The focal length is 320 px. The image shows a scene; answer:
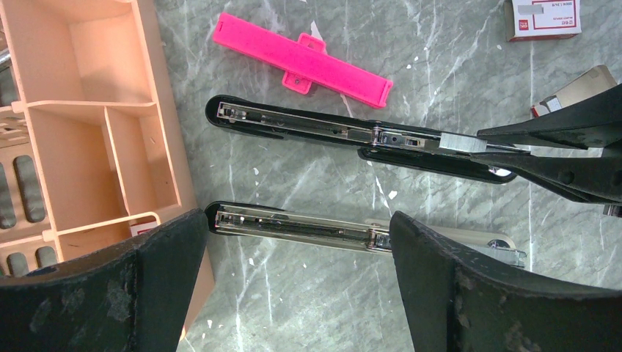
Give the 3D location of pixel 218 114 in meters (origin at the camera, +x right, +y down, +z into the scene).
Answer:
(-0.075, -0.052, 0.259)

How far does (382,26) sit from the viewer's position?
11.62 inches

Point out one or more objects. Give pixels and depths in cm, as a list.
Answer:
- stapler (308,130): 26.5 cm

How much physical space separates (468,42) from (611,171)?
0.195 m

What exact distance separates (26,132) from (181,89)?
0.398ft

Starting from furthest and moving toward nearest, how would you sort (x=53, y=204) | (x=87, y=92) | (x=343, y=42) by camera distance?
(x=343, y=42)
(x=87, y=92)
(x=53, y=204)

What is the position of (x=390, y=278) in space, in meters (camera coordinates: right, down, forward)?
(0.076, 0.095, 0.299)

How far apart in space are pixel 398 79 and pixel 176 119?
0.205 meters

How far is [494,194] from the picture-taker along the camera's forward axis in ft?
1.004

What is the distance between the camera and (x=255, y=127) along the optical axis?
0.265 meters

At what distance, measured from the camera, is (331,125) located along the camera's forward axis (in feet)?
0.872

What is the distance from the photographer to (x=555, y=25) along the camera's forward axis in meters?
0.297

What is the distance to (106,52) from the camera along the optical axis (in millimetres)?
251

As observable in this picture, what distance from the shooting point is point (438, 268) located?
9.3cm

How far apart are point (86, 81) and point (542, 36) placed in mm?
407

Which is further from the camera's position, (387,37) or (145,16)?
(387,37)

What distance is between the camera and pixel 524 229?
1.013ft

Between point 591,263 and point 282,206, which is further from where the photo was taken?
point 591,263
